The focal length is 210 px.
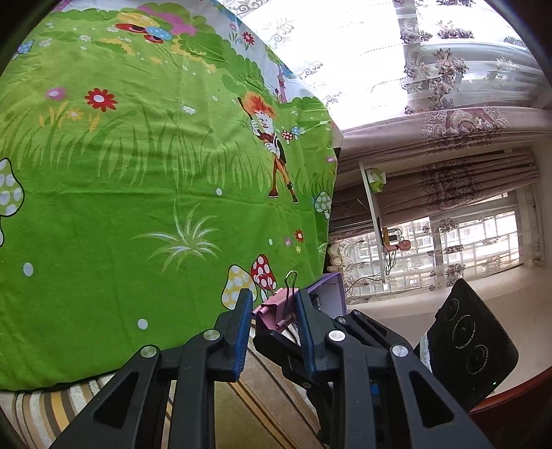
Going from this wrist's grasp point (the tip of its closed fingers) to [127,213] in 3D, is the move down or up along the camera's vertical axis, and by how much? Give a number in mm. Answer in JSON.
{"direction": "up", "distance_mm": 57}

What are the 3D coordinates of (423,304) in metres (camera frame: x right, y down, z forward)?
(1.188, 0.515, 1.301)

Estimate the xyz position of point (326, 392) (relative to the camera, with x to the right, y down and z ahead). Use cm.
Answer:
(2.7, 7.8, 8.5)

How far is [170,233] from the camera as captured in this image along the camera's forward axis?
193mm

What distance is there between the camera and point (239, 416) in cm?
12.6

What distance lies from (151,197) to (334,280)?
21.21 inches

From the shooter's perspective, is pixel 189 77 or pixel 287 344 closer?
pixel 287 344

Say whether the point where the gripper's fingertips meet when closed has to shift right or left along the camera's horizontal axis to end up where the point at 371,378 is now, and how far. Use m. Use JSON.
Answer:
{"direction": "right", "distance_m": 0.038}

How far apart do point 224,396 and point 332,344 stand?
0.124 meters

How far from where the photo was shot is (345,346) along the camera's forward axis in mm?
71

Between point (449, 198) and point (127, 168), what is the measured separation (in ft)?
6.004

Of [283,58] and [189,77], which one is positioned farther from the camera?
[283,58]

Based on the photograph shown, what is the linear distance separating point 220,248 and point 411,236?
177.0cm

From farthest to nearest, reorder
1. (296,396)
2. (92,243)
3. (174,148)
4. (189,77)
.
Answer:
(189,77) → (174,148) → (296,396) → (92,243)

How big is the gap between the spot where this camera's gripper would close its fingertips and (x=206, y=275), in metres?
0.117

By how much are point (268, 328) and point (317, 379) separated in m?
0.046

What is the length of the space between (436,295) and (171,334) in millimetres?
1885

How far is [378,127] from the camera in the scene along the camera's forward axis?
83.9 cm

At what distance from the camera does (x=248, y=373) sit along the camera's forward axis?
0.168 metres

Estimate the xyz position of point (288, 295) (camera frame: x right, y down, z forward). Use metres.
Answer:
(0.009, 0.032, 0.117)

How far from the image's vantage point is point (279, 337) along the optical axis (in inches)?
4.05

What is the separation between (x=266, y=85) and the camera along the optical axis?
1.419 ft

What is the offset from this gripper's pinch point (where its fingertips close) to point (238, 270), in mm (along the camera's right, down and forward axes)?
(-42, 5, 134)

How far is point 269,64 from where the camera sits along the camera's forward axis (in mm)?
435

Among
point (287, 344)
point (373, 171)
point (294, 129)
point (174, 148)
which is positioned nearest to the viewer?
point (287, 344)

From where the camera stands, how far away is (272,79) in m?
0.450

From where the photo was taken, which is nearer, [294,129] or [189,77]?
[189,77]
